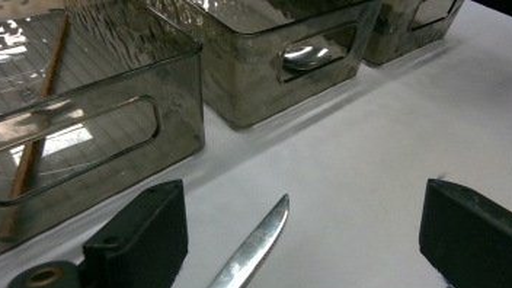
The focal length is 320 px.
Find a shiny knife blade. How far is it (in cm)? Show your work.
Position in the image: (229, 284)
Edges: (221, 269), (244, 287)
Size in pixels = √((244 - 221)² + (287 - 269)²) = 29 px
Physical size ≈ 1.5 cm
Depth = focal length × physical size / size in pixels = 320 × 1.5 / 29 = 16.6 cm
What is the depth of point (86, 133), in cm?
21.7
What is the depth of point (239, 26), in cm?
34.8
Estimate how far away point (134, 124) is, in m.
0.228
